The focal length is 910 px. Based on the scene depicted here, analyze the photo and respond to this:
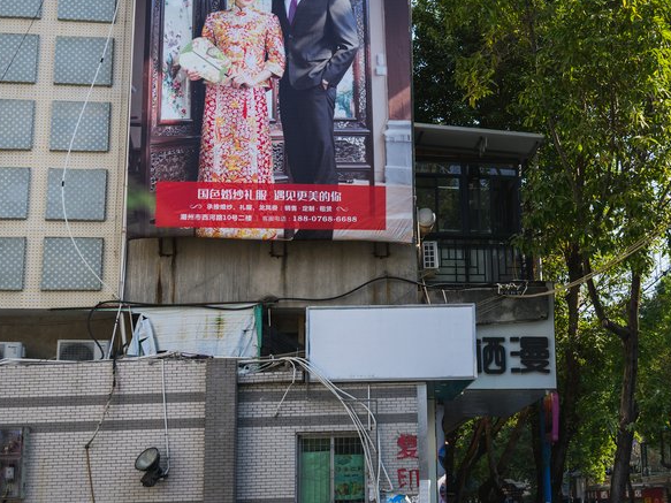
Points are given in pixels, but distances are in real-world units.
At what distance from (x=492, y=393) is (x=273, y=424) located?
6.05 meters

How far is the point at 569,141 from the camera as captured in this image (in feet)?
58.0

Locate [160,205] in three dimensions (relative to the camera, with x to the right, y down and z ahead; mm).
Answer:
(-3211, -832, 17631)

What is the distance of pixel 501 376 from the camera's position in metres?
19.2

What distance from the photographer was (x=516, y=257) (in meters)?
20.7

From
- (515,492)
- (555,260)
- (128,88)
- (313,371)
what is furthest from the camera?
(515,492)

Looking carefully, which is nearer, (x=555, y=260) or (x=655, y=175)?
(x=655, y=175)

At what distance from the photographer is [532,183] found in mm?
18863

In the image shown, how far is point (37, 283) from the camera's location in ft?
60.2

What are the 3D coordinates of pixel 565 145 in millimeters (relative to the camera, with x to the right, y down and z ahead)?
(4659, -2152, 18169)

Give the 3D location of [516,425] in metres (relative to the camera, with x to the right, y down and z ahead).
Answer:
(6.47, 6.23, 31.80)

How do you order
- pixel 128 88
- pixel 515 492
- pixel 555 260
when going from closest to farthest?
pixel 128 88, pixel 555 260, pixel 515 492

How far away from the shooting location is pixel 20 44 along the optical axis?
779 inches

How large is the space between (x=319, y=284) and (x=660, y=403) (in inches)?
1009

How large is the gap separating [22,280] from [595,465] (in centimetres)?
3038

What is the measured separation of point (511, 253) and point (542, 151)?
2533 millimetres

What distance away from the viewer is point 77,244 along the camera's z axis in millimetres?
18563

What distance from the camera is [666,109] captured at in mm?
16707

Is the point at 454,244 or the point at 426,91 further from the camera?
the point at 426,91

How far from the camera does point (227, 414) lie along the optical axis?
15.7 m

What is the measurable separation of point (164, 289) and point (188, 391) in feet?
9.36

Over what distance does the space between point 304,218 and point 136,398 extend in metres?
4.50

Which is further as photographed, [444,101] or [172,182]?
[444,101]
